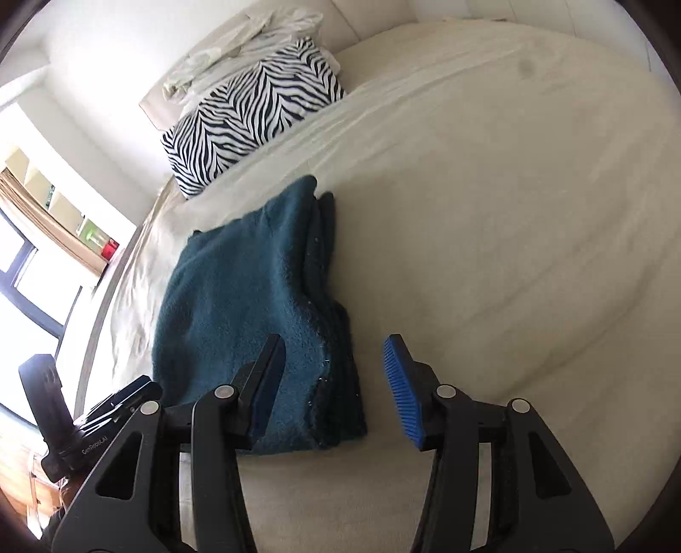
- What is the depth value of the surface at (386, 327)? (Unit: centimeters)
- Roughly 23 centimeters from the viewpoint.
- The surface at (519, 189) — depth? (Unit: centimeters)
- It's roughly 22 centimeters from the lens.
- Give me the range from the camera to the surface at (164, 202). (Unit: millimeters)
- Roughly 1070 millimeters.
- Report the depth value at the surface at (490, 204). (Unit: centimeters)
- I'd estimate 23 centimeters.
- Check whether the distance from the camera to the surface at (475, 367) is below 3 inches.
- Nope.
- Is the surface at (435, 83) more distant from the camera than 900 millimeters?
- Nope.
